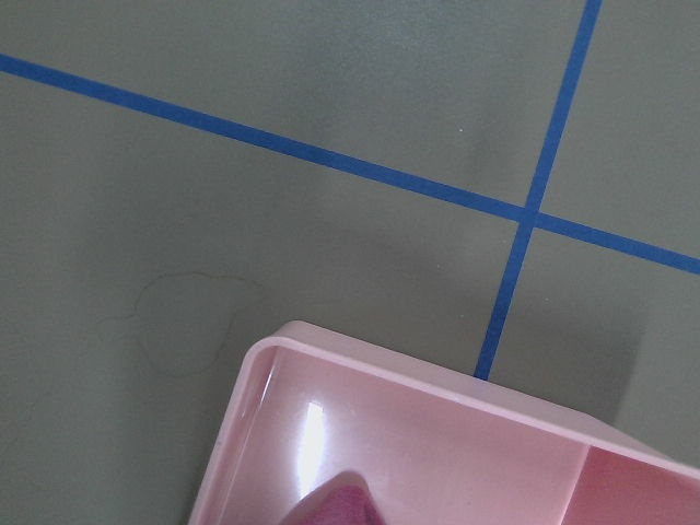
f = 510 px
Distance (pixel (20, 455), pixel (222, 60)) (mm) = 287
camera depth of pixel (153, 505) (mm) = 335
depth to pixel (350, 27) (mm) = 321
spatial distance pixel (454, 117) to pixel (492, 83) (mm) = 33
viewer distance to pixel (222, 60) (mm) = 318
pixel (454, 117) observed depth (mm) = 328
